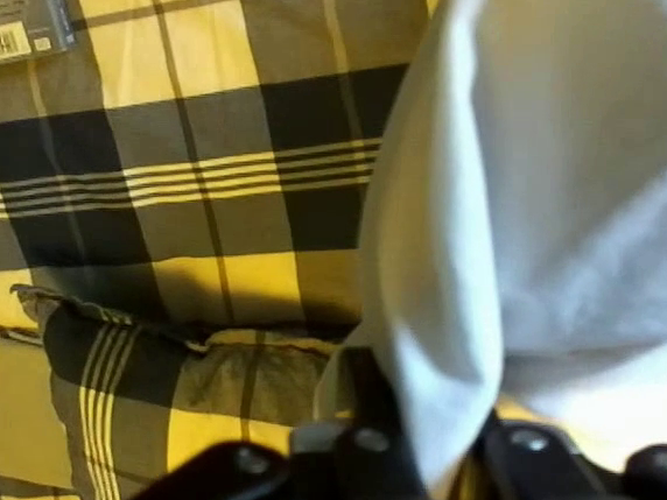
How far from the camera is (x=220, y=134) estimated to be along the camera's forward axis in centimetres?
80.3

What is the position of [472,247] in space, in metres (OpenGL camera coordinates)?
(0.020, 0.000, -0.131)

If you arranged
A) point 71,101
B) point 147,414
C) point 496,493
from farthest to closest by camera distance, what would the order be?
point 71,101 → point 147,414 → point 496,493

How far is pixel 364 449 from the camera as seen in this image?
0.409ft

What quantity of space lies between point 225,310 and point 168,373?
119 millimetres

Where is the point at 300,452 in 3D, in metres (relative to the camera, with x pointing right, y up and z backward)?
(-0.005, -0.032, -0.132)

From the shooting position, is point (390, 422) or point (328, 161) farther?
point (328, 161)

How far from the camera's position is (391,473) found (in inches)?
4.59

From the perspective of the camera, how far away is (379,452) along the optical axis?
12.4cm

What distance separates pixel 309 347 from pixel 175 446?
0.502 feet

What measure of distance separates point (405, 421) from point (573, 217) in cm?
4.4

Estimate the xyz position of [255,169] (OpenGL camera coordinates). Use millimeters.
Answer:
(-74, 75, -808)

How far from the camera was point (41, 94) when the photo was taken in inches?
32.96

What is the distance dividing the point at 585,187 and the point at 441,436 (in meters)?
0.048

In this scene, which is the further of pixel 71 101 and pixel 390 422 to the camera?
pixel 71 101

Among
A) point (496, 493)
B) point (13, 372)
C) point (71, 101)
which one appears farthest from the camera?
point (13, 372)

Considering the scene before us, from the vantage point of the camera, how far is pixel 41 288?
3.019ft

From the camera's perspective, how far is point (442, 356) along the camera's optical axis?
13.4cm

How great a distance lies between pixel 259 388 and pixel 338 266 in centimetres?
14.4

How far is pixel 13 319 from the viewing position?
0.951m

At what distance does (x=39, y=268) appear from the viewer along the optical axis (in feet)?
2.991

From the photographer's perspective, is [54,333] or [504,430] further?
[54,333]
